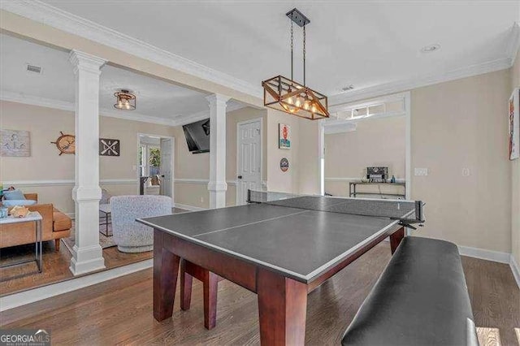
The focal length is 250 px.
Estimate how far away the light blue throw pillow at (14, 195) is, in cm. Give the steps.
Opposite edges: (3, 194), (23, 194)
True size ≈ 32.4 cm
Size in the image = 23 − 3 = 20 px
Distance = focal length × true size / size in the image = 250 × 32.4 / 20 = 405.0 cm
